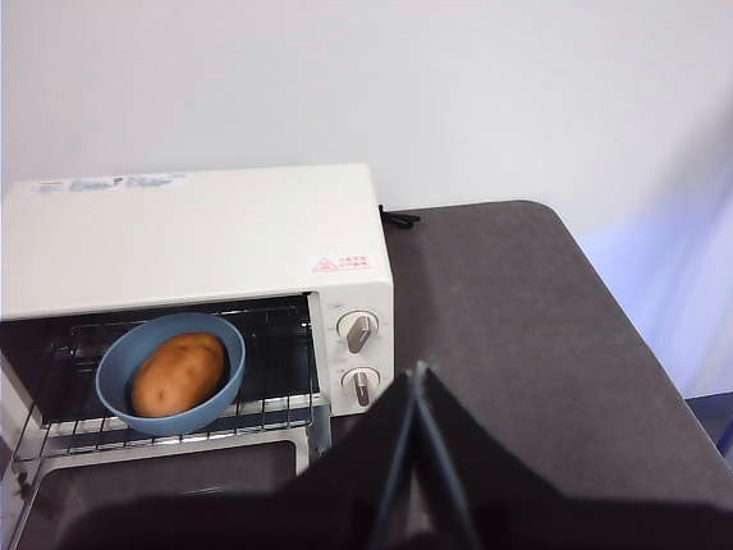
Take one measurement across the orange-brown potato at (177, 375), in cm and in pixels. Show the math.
True size ≈ 6.6 cm
Opposite edges: (168, 340), (186, 409)
Apparent size = √((186 - 168)² + (409 - 340)²) = 71 px
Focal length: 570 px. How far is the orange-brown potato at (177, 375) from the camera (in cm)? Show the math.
Depth = focal length × true size / apparent size = 570 × 6.6 / 71 = 53.0 cm
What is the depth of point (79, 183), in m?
0.577
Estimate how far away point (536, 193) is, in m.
0.978
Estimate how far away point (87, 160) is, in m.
0.783
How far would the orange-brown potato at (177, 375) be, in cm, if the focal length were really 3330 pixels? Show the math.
Depth = focal length × true size / apparent size = 3330 × 6.6 / 71 = 309.5 cm
